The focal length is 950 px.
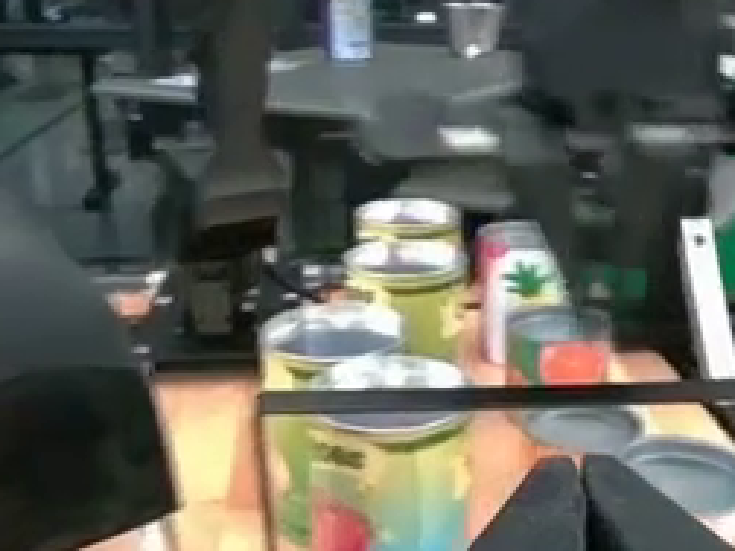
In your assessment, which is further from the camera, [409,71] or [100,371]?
[409,71]

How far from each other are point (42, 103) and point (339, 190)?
9.005 feet

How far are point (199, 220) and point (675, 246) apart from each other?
1.189 feet

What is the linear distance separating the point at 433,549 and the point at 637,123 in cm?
18.1

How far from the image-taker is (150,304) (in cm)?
81.4

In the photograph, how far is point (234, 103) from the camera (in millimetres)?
658

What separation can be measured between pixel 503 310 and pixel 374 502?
0.269m

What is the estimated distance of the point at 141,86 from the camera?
1.208 m

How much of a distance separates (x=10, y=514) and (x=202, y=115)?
0.486 metres

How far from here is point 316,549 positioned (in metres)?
0.379

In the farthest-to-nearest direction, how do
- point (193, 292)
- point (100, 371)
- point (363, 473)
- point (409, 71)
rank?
point (409, 71) → point (193, 292) → point (363, 473) → point (100, 371)

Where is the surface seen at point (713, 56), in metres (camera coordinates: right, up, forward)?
(0.120, 0.076, 0.319)

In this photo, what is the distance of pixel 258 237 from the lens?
2.379 ft

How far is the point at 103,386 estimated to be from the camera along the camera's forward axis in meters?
0.218

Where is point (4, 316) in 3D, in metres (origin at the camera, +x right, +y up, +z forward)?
(-0.075, -0.009, 0.207)

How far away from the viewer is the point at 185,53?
123.0cm

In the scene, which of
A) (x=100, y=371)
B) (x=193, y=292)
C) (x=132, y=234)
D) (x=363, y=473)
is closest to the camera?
(x=100, y=371)

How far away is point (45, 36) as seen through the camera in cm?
346.8

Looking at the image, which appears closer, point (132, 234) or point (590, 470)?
point (590, 470)

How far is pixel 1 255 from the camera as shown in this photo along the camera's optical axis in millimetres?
212

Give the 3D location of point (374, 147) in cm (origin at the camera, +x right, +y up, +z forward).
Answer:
(0.4, 4.7, 35.4)

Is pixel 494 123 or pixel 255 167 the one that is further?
pixel 255 167

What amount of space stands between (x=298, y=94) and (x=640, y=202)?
0.764 m
